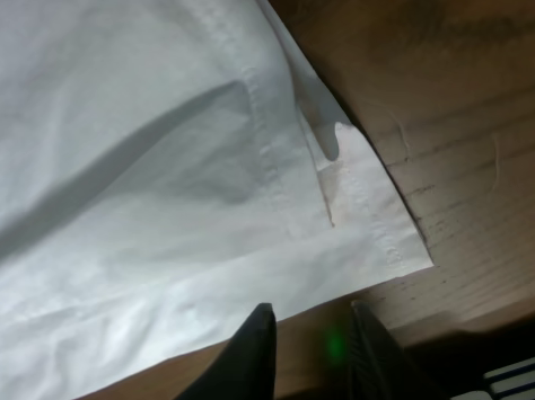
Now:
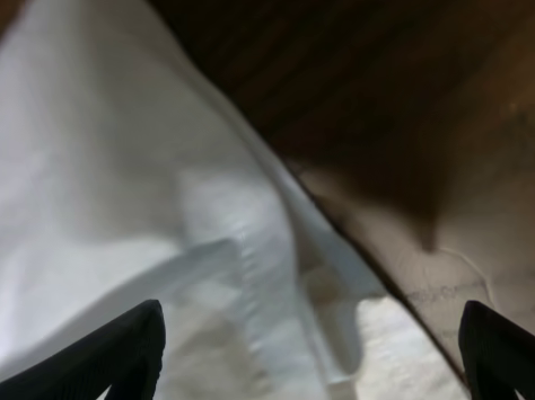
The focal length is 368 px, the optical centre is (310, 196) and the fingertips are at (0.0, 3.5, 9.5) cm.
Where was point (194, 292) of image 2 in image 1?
[213, 120]
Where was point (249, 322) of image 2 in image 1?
[259, 134]
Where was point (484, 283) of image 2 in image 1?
[400, 130]
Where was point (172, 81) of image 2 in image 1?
out of view
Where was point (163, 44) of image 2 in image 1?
out of view
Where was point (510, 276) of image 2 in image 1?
[417, 124]
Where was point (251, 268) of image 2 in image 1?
[257, 99]
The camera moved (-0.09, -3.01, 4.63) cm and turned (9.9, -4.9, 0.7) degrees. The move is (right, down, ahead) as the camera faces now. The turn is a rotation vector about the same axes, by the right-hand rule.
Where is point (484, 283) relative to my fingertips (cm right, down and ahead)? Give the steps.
Match in image 1: (400, 130)
Lens distortion: small
Without the rotation = (400, 130) rotated by (-9.9, 4.9, -0.7) degrees = (432, 192)
Disparity in y = 192 - 283 = -91 px
Pixels from centre = 192 - 196 = -4 px
Depth = (focal length * move down - pixels from centre * move ahead) / disparity = (368 * (-3.01) - (-4) * 4.63) / (-91) = (-1107.68 - (-18.52)) / (-91) = -1089.16 / (-91) = 12.0 cm
Right of the camera = (x - centre x) * depth / focal length = (484 - 310) * 12.0 / 368 = 5.7 cm
Down from the camera = (y - centre y) * depth / focal length = (283 - 196) * 12.0 / 368 = 2.8 cm
Offset = (right, down, depth) - fingertips = (5.7, 2.8, 12.0) - (0.0, 3.5, 9.5) = (5.7, -0.7, 2.5) cm
Between the fingers? no
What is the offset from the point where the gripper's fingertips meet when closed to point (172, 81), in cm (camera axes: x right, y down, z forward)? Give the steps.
Match in image 1: out of view, so can't triangulate
Estimated depth: about 9.8 cm
Right of the camera = (x - centre x) * depth / focal length = (172 - 310) * 9.8 / 368 = -3.7 cm
Down from the camera = (y - centre y) * depth / focal length = (81 - 196) * 9.8 / 368 = -3.1 cm
Offset = (right, down, depth) - fingertips = (-3.7, -3.1, 9.8) - (0.0, 3.5, 9.5) = (-3.7, -6.6, 0.3) cm
Between the fingers? no
